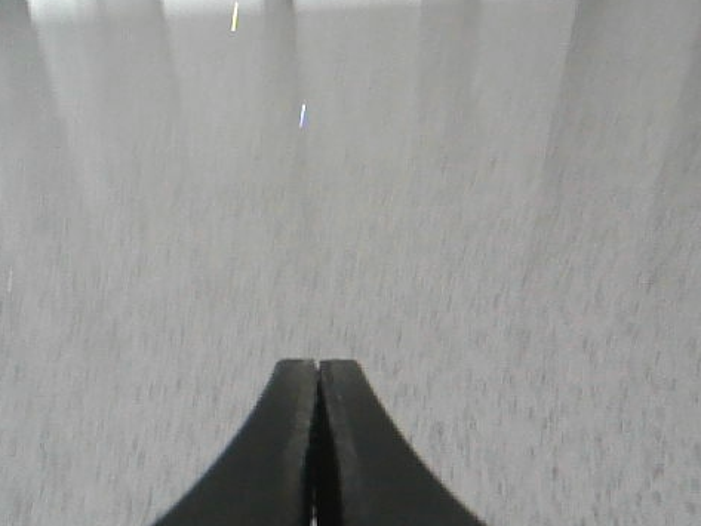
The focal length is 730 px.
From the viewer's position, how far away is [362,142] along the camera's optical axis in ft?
1.615

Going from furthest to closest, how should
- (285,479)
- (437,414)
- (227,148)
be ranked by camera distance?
(227,148) → (437,414) → (285,479)

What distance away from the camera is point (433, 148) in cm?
48.2

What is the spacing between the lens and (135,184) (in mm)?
457

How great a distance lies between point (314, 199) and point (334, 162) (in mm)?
46

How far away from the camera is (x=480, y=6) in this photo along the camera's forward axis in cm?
68.4

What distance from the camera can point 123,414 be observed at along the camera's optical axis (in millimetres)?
307

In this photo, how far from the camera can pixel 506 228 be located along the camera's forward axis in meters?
0.409

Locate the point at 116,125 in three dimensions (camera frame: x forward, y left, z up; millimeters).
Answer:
(525, 171, 101)

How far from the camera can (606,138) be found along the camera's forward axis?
0.488 m

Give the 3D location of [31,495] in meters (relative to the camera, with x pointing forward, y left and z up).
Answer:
(0.276, 0.120, -0.088)

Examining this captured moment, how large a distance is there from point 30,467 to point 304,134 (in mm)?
292

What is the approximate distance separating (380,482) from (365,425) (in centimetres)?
1.3

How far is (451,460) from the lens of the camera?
0.937ft

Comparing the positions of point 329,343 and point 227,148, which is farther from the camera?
point 227,148

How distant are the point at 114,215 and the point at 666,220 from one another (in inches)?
12.38

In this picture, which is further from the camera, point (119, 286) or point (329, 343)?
point (119, 286)

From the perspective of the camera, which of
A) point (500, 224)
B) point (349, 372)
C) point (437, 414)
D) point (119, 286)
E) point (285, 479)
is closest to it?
point (285, 479)

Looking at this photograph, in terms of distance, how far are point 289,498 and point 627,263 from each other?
0.341 meters

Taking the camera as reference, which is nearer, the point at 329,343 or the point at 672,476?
the point at 672,476

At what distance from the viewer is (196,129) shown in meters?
0.514

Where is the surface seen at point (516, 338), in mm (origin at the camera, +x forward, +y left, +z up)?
(339, -75, -34)

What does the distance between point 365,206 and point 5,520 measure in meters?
0.247
